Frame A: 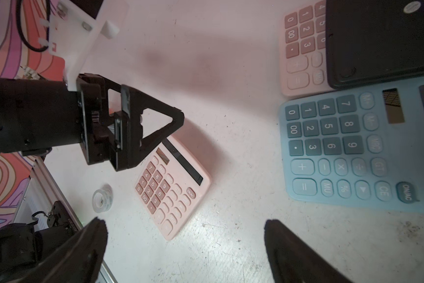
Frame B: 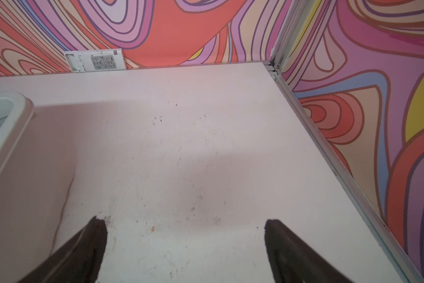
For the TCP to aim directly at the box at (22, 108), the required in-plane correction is 17.3 centimeters left and 3.6 centimeters up.
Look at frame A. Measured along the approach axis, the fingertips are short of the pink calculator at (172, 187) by 14.9 centimeters.
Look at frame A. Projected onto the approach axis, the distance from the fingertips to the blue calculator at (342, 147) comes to 9.7 centimeters.
